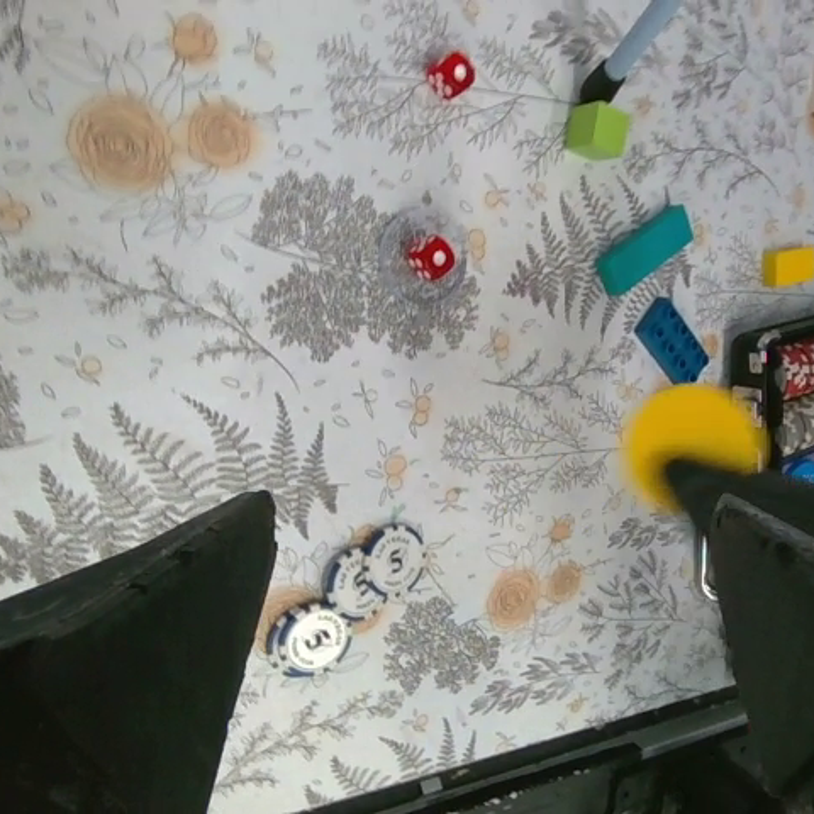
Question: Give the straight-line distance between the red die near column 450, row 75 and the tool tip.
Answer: 0.285 m.

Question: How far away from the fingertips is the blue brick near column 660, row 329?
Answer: 0.362 m.

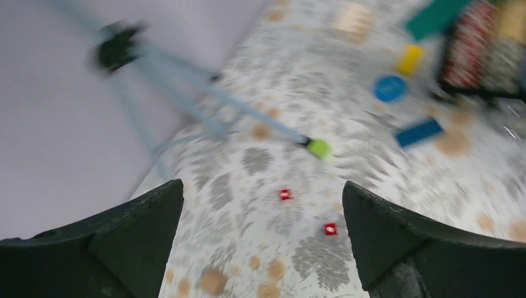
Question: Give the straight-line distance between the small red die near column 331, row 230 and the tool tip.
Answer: 0.287 m.

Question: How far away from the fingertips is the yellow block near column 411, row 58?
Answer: 0.433 m.

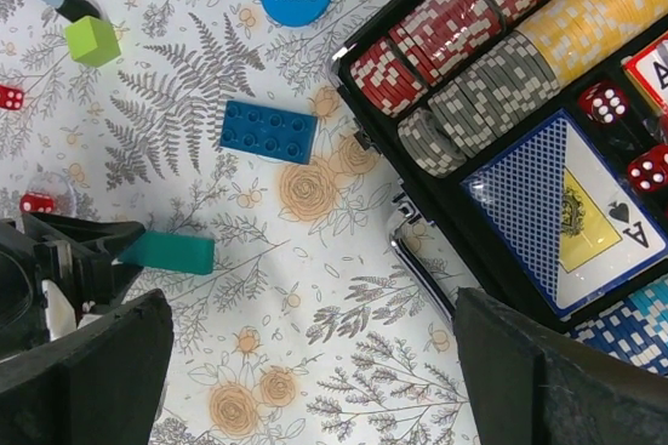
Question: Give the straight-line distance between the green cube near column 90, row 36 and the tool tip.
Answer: 0.311 m.

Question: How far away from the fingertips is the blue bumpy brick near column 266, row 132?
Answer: 0.216 m.

